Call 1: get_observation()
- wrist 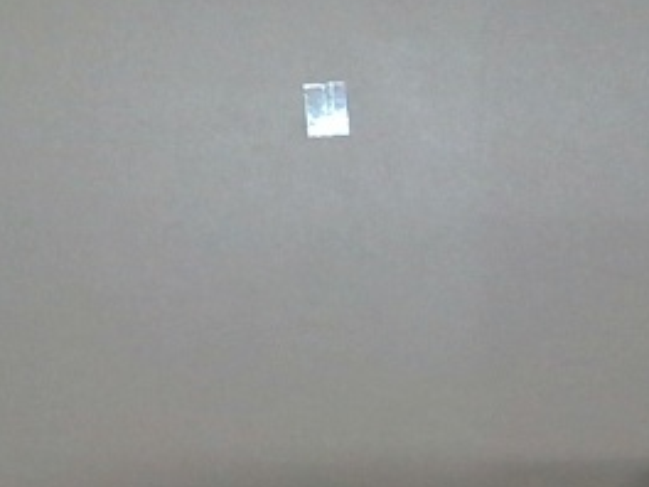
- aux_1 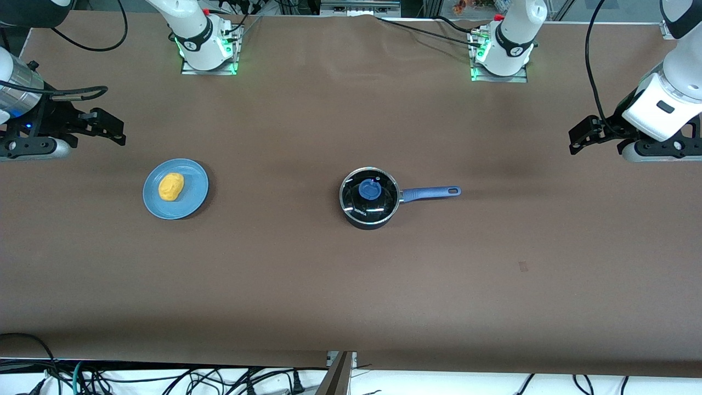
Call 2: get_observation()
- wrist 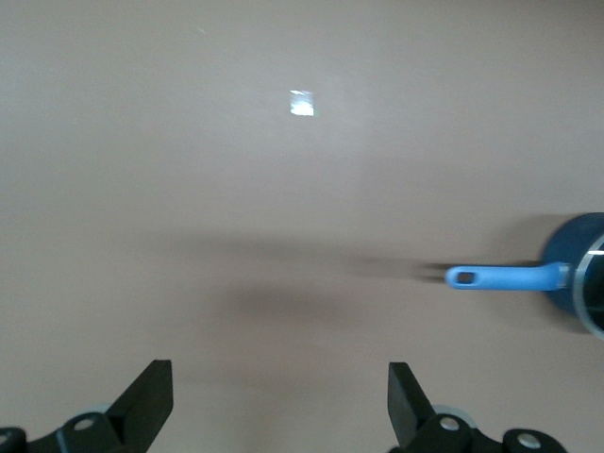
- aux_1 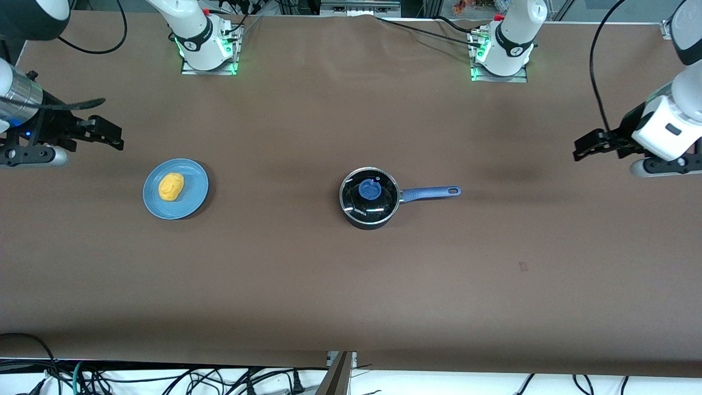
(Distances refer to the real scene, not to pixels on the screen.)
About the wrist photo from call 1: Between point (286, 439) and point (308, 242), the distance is 117mm.
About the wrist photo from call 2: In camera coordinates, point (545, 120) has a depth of 506mm.
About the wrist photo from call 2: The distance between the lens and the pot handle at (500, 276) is 441mm.
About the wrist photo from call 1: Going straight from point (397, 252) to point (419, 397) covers 86mm.
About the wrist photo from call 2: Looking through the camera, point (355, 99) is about 496mm away.
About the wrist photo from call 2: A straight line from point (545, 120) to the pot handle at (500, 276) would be 240mm long.
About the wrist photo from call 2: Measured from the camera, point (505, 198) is 524mm away.
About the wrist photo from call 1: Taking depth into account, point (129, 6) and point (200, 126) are 80mm apart.
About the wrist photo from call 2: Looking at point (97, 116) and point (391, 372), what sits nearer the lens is point (391, 372).
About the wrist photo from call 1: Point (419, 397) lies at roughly 555mm from the camera.
